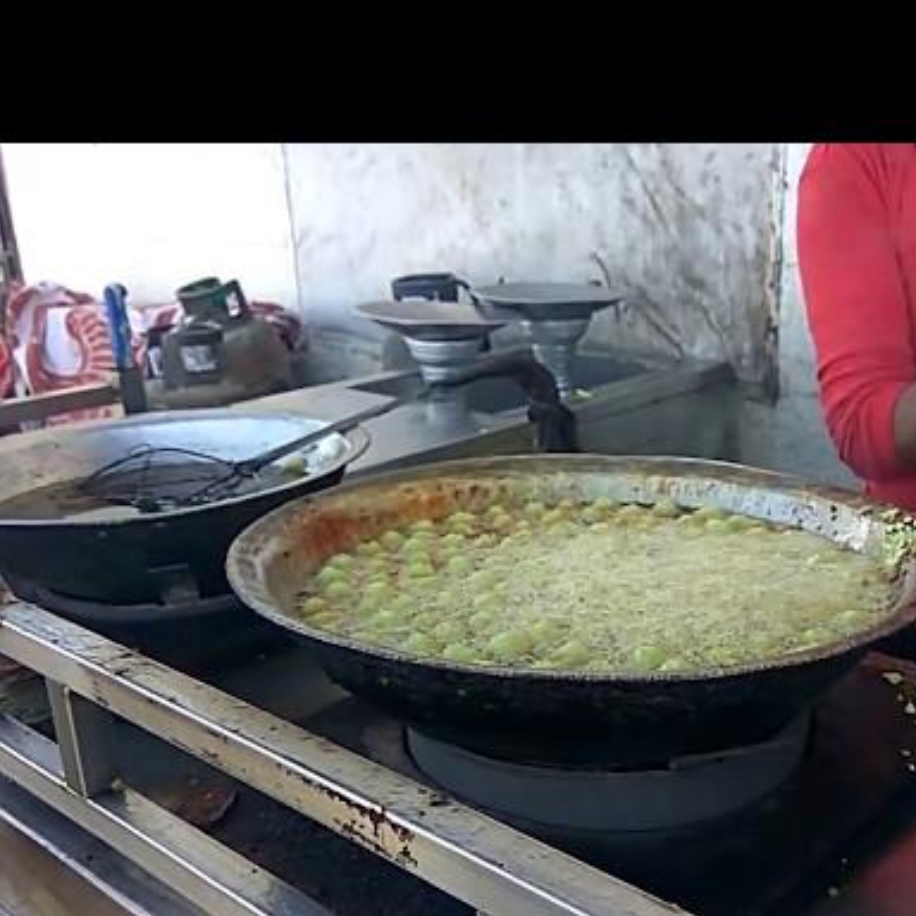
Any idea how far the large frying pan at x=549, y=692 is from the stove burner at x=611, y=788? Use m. approx. 0.181 m
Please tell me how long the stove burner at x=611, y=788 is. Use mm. approx. 320 mm
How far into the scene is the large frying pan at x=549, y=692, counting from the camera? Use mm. approx. 1273 mm
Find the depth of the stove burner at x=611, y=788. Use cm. approx. 141.7 cm
